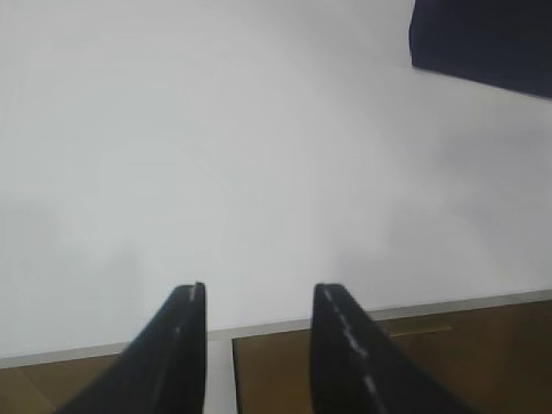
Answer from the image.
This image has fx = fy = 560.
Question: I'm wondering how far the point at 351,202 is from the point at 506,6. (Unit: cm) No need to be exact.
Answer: 17 centimeters

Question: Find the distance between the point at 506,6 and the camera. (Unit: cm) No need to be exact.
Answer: 38 centimeters

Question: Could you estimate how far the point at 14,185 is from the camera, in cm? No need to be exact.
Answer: 41 centimeters

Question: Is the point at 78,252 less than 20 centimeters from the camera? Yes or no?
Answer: no

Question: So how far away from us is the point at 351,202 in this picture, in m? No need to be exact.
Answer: 0.40 meters

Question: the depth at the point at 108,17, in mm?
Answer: 508 millimeters

